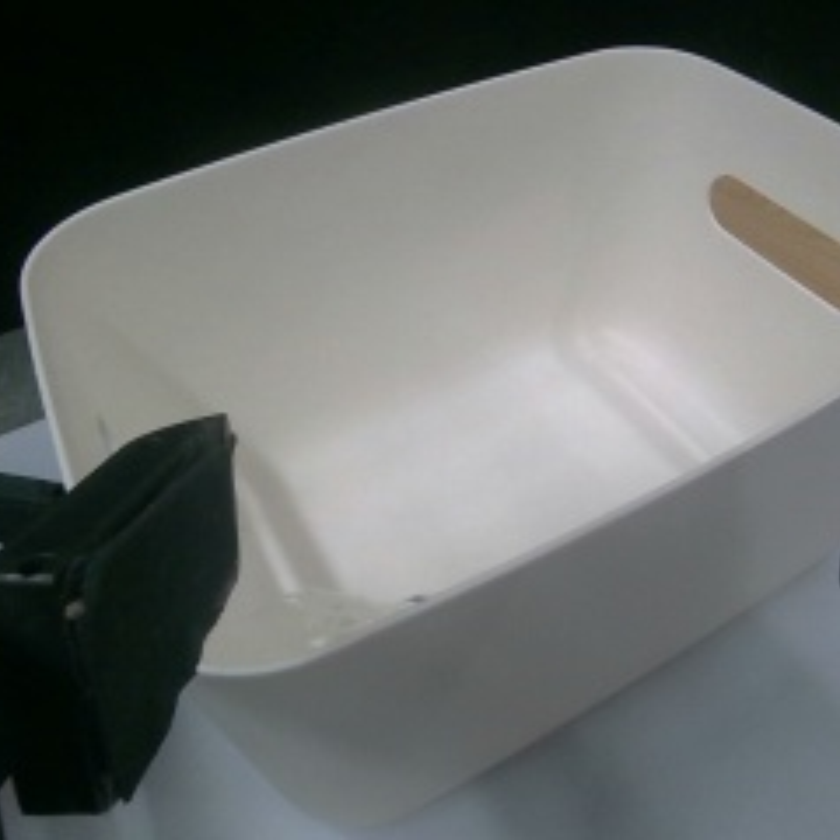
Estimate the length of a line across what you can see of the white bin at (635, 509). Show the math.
True size ≈ 21.7 cm
Edge pixels: (393, 109), (706, 631)
Size in pixels = √((706 − 393)² + (631 − 109)²) = 609 px
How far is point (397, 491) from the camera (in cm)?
34.4
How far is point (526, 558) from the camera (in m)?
0.151
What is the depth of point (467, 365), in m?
0.378
